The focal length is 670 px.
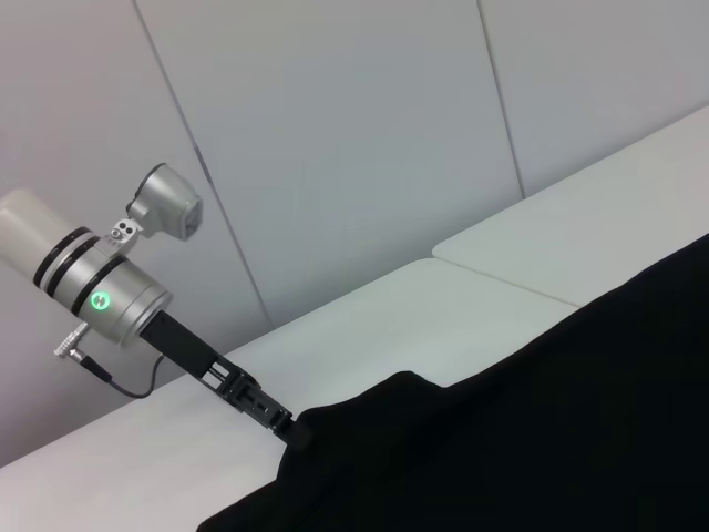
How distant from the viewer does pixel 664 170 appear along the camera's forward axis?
2.742ft

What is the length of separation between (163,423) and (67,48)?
390 mm

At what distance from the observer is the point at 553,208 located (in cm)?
84.1

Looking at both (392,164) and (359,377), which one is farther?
(392,164)

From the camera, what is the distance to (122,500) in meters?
0.562

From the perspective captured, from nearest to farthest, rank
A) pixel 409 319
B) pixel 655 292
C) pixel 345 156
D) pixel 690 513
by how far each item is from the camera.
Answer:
pixel 690 513, pixel 655 292, pixel 409 319, pixel 345 156

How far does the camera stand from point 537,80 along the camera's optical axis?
0.882 meters

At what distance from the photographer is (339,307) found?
780 mm

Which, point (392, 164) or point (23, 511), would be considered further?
point (392, 164)

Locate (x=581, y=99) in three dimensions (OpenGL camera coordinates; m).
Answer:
(0.297, 0.229, -0.914)

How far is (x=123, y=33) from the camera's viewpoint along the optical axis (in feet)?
2.290

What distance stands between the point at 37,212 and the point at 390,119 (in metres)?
0.463

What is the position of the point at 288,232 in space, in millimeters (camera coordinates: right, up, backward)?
(-89, 45, -818)

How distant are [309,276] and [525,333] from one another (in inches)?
12.87

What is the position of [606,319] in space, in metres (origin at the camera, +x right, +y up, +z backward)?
(0.207, -0.043, -0.570)

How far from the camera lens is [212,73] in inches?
29.10

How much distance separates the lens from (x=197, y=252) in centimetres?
78.6

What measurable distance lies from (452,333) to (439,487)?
0.211m

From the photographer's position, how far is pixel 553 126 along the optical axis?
911 millimetres

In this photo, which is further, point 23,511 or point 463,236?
point 463,236

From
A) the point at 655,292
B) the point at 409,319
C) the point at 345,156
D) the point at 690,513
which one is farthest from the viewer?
the point at 345,156

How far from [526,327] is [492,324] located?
0.117 feet

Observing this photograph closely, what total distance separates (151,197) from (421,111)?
424 mm
